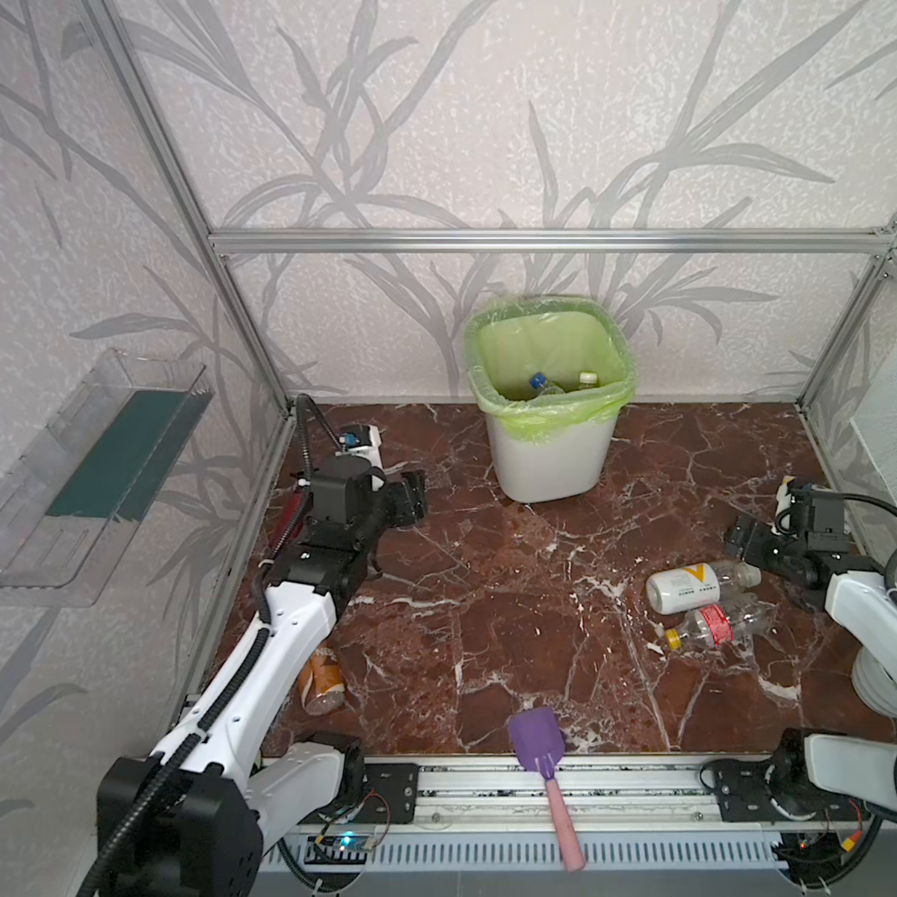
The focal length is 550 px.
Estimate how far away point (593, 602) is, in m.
0.934
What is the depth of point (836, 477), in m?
1.167
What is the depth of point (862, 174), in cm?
90.8
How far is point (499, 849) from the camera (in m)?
0.715
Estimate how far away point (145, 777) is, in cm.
39.2
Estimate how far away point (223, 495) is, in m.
1.051
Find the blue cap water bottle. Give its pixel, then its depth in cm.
(540, 380), 106.0 cm
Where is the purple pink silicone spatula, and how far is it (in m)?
(539, 739), 0.788 m
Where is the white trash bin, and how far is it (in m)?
(566, 464), 1.058 m
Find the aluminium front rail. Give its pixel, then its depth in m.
(459, 795), 0.765 m
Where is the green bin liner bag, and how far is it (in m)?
(543, 368), 1.081 m
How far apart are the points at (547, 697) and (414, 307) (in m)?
0.756
